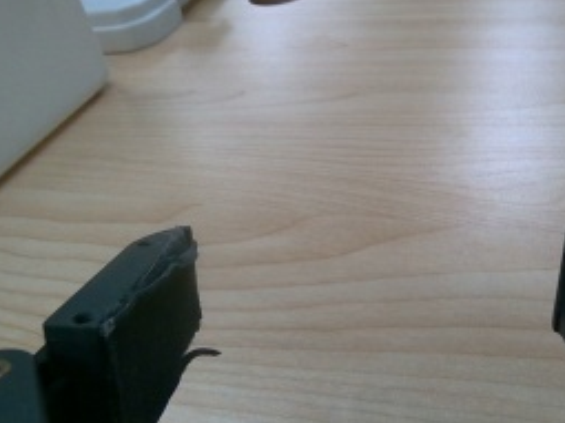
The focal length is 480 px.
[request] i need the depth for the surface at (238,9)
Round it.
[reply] Relative to the camera, the surface at (238,9) sits at a depth of 39 cm.
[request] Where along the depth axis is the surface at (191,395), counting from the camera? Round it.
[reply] Looking through the camera, the surface at (191,395) is about 14 cm away.
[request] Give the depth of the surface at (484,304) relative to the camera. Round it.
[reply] From where the picture was taken, the surface at (484,304) is about 14 cm away.
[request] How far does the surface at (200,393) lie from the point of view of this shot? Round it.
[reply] The surface at (200,393) is at a depth of 14 cm.
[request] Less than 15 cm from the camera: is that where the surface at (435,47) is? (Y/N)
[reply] N
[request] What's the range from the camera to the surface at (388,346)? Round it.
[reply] The distance from the camera to the surface at (388,346) is 14 cm.
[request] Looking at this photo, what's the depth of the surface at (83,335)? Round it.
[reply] The depth of the surface at (83,335) is 7 cm.
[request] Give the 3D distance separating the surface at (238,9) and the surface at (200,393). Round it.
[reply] Taking depth into account, the surface at (238,9) and the surface at (200,393) are 33 cm apart.
